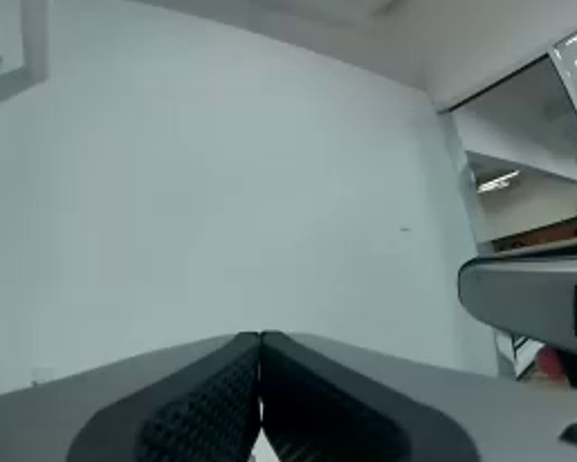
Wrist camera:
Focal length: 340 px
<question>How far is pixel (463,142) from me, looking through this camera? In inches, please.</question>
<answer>About 98.7 inches</answer>
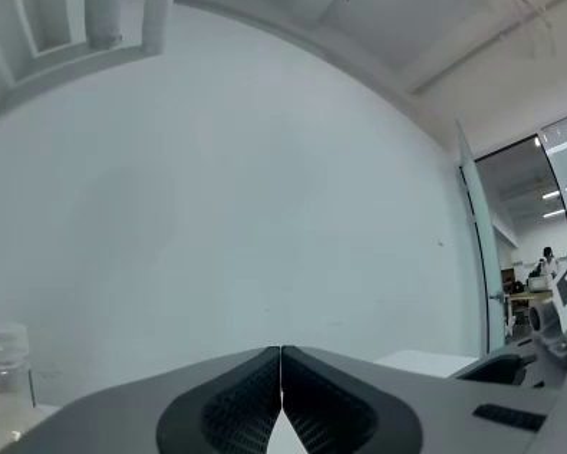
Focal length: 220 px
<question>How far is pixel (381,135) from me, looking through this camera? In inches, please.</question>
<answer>About 48.2 inches</answer>
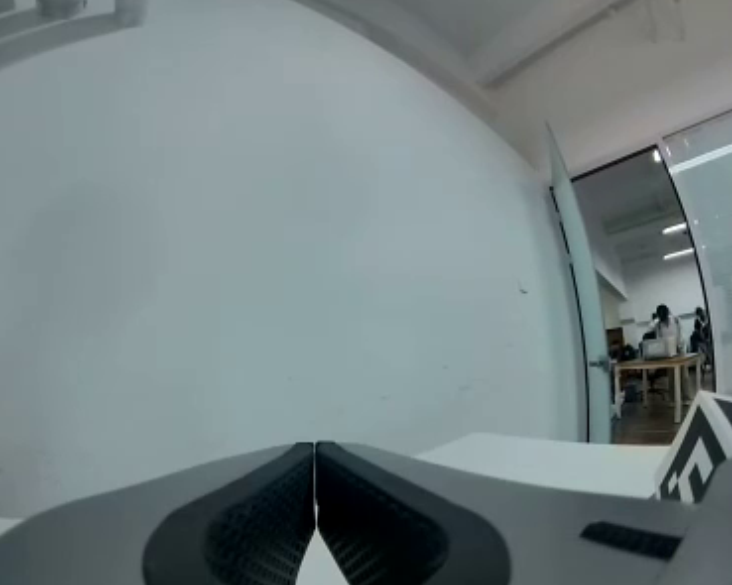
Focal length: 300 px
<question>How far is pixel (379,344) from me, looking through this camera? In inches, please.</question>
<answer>About 31.9 inches</answer>
